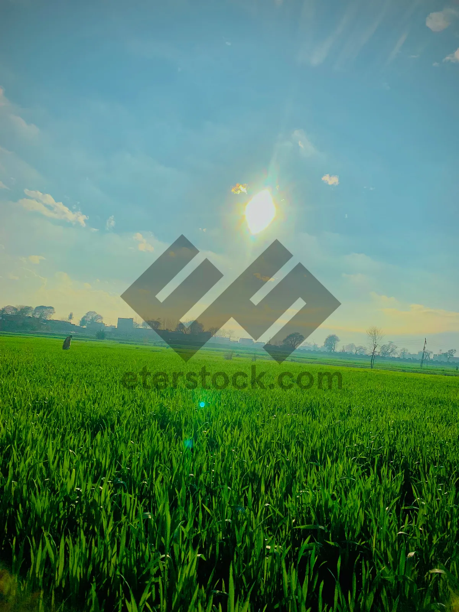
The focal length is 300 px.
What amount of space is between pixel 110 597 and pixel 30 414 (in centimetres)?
400

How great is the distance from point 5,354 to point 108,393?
46.7 ft

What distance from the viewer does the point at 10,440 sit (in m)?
3.49

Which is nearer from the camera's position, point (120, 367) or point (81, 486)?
point (81, 486)

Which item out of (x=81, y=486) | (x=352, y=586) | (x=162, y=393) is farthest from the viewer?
(x=162, y=393)

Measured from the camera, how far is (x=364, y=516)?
238cm

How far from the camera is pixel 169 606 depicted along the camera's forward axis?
147cm

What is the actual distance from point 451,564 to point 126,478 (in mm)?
2539

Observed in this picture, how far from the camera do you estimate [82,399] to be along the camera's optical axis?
5984 mm

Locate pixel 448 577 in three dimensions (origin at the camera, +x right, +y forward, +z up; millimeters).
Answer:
(1232, 1700, -1526)

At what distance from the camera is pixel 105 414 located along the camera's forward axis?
5031 millimetres

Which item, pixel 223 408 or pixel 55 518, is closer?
pixel 55 518

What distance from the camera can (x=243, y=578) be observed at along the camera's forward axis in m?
1.60

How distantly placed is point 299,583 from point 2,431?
3.71 m

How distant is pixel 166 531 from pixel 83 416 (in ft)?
11.7

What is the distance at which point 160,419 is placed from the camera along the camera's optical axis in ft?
17.5

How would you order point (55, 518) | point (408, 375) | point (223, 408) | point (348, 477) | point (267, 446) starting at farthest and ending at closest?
1. point (408, 375)
2. point (223, 408)
3. point (267, 446)
4. point (348, 477)
5. point (55, 518)

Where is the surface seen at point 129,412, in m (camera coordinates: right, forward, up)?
(-1.72, 5.17, -1.82)

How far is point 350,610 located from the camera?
147 centimetres

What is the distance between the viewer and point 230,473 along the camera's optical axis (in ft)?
9.86

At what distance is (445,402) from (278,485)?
37.0 ft

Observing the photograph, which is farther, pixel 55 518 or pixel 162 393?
pixel 162 393

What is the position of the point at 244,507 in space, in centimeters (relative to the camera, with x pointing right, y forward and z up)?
(12, 240, -160)
